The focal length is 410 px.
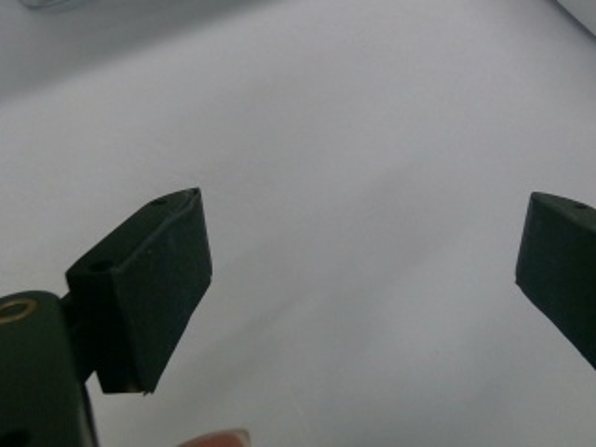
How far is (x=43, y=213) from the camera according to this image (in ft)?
0.57

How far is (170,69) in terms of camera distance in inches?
7.88

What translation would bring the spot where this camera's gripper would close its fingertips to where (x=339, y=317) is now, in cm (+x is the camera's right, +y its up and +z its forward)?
(0.1, -4.2, 5.2)

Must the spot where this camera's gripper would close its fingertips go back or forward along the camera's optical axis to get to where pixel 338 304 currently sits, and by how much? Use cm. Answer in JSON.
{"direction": "forward", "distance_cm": 5.4}

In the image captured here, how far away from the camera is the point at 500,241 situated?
171 mm

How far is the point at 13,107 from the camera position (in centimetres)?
19.1

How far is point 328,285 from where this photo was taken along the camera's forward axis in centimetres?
16.3

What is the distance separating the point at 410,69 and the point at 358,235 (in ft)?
0.32

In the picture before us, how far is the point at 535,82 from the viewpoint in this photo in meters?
0.20

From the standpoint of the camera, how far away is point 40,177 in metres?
0.18

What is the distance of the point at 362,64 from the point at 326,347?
5.50 inches

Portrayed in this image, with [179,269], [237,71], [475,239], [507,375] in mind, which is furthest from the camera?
[237,71]

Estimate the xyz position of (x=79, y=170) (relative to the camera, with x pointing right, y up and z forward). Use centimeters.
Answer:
(-9.2, 2.3, 18.1)

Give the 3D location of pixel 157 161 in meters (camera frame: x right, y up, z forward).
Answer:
(-0.061, 0.027, 0.183)

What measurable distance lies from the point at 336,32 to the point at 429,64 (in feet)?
0.17

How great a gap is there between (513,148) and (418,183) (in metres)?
0.05

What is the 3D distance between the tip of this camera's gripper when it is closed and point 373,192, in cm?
7.4

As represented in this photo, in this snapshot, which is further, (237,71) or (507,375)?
(237,71)

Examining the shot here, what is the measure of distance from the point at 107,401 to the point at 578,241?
155 millimetres

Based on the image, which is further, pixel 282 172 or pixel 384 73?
pixel 384 73

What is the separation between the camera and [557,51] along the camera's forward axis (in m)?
0.21

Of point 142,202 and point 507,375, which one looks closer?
point 507,375

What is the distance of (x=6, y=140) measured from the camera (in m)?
0.18

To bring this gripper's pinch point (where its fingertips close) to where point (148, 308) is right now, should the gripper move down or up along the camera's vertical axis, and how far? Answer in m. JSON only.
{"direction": "down", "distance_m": 0.021}

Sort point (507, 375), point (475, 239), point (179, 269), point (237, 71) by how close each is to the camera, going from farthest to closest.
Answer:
point (237, 71)
point (475, 239)
point (507, 375)
point (179, 269)

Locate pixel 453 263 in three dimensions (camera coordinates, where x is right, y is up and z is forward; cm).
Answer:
(6.6, -1.7, 16.7)

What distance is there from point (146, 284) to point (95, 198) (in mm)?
112
